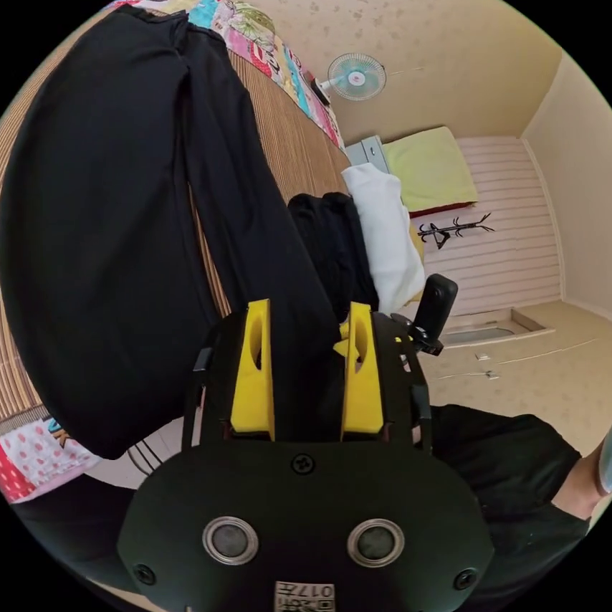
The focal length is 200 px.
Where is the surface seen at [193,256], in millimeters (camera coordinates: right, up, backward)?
(-131, 58, -212)

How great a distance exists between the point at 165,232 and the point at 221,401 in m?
0.208

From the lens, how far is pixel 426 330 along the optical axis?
0.780 ft

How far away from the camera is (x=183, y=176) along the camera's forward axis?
19.6 centimetres

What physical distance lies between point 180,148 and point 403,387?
333mm

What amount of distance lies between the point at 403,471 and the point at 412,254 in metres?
0.534

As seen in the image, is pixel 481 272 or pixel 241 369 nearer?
pixel 241 369

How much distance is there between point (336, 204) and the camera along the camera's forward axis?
1.456 feet

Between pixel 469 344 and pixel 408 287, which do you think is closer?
pixel 408 287

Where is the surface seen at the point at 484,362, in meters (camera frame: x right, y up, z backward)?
(1.298, -0.416, -1.085)

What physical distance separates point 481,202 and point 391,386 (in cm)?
294.7

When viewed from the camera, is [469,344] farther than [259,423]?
Yes

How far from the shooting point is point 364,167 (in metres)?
0.414

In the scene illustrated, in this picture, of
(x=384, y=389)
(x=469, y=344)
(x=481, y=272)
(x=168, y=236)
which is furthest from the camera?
(x=481, y=272)

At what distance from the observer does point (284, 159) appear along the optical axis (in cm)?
47.5

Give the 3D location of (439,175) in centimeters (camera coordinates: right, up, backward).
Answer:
(145.9, 144.7, -165.2)

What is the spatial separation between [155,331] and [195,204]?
15.8 cm

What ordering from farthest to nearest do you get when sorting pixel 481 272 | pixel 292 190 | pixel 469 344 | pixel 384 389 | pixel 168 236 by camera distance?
pixel 481 272 → pixel 469 344 → pixel 292 190 → pixel 168 236 → pixel 384 389

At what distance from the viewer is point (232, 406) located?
6.6 centimetres

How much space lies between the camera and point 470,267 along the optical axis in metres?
2.016

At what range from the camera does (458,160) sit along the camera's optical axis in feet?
4.862

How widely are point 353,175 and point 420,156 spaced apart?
2173 mm

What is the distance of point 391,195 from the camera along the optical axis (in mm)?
419
